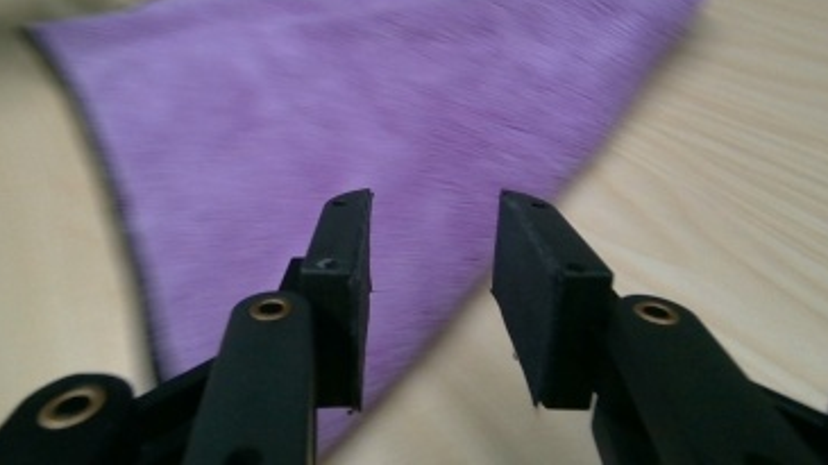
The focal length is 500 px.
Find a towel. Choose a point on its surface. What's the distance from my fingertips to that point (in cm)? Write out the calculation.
Where the fingertips would meet: pixel (423, 221), depth ≈ 11.2 cm
Towel: pixel (359, 91), depth ≈ 24.8 cm
Forward = object depth - fingertip depth = 24.8 - 11.2 = 13.6 cm
Right of the fingertips ≈ -2.1 cm
Down from the fingertips ≈ -5.7 cm
Straight-line distance = √(forward² + right² + down²) = √(13.6² + (-2.1)² + (-5.7)²) = 14.9 cm
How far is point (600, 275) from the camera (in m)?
0.070
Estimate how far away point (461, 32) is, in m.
0.266
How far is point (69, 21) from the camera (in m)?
0.344
